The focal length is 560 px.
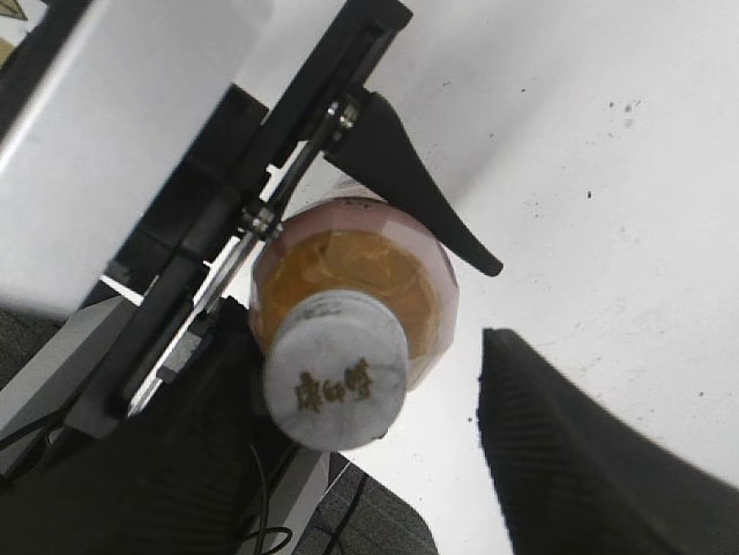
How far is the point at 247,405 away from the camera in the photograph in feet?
0.38

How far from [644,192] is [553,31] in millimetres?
103

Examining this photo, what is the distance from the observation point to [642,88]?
314mm

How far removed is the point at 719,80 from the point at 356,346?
0.30 meters

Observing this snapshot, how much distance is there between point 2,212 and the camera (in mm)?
88

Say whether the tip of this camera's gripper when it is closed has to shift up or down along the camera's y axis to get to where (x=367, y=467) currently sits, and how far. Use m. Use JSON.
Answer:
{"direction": "down", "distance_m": 0.106}

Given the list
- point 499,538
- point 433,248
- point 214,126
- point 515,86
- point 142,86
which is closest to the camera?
point 142,86

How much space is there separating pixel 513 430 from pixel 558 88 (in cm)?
26.2

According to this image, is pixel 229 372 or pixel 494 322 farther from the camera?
pixel 494 322

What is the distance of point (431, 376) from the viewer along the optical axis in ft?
1.13

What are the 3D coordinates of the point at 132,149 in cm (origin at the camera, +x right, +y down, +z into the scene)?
(-3.9, -1.7, 9.2)

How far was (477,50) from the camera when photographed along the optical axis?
0.31m

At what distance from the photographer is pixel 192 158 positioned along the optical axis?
0.460 feet

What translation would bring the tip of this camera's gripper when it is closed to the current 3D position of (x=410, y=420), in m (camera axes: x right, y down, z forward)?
(0.025, 0.076, 0.227)

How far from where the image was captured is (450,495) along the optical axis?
356 mm

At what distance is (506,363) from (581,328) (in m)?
0.26

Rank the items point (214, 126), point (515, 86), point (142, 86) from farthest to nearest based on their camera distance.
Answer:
point (515, 86), point (214, 126), point (142, 86)

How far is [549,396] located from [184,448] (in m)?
0.06

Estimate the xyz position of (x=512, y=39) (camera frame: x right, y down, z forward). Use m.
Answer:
(0.076, -0.118, 0.311)

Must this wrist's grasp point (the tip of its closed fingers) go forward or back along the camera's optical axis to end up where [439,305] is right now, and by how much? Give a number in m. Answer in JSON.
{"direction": "forward", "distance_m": 0.042}

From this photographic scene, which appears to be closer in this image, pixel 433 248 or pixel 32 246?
pixel 32 246

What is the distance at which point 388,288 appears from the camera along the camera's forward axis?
6.01 inches

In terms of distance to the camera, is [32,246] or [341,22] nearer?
[32,246]

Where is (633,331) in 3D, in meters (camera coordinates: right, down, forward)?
(0.154, 0.045, 0.337)

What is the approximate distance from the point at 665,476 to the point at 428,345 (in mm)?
94

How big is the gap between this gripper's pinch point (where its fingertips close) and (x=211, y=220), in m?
0.06

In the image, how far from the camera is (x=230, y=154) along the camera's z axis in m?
0.15
